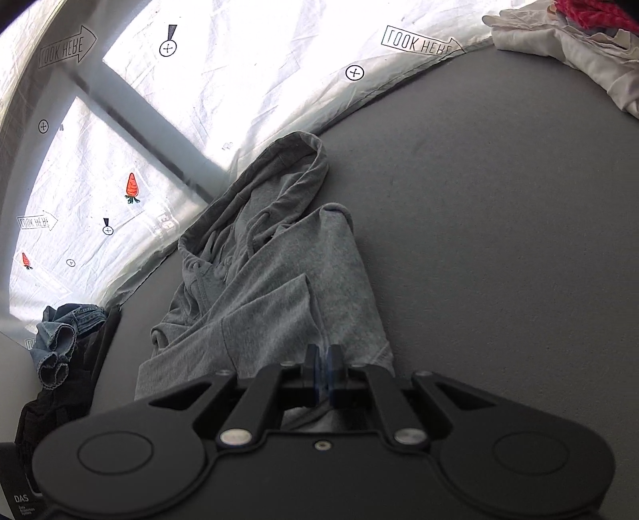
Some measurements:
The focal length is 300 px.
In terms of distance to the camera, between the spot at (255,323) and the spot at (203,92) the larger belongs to the spot at (203,92).
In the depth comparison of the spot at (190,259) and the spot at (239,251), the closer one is the spot at (239,251).
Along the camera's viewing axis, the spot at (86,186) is 0.418 m out.
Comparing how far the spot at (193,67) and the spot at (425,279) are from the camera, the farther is the spot at (193,67).
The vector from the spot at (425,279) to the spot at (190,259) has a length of 0.301 m.
